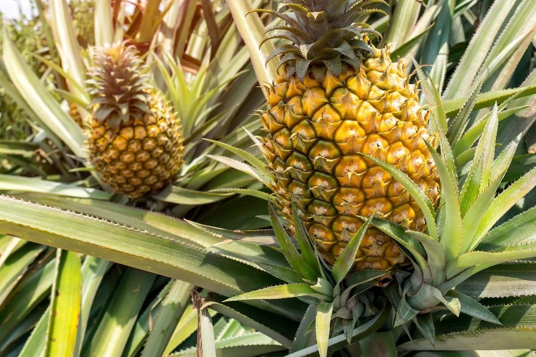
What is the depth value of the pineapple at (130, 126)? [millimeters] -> 782
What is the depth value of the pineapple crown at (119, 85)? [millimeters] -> 773
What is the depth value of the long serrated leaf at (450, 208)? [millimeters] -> 417
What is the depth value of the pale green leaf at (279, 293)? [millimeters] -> 452
